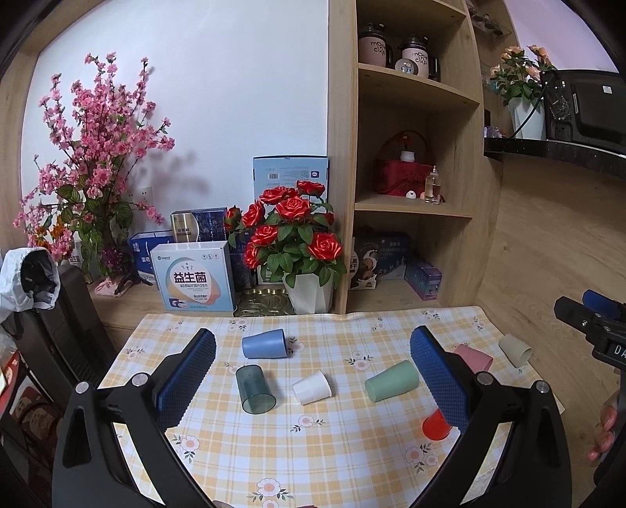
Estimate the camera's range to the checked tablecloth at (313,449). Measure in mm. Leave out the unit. 347
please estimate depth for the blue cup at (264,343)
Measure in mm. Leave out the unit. 551
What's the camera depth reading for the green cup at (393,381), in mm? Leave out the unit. 439
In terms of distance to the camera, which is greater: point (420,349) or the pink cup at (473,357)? pink cup at (473,357)
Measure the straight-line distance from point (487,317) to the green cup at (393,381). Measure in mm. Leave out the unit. 548
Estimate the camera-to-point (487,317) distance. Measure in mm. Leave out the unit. 700
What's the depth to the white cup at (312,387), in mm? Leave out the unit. 439
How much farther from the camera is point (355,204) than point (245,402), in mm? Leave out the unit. 214
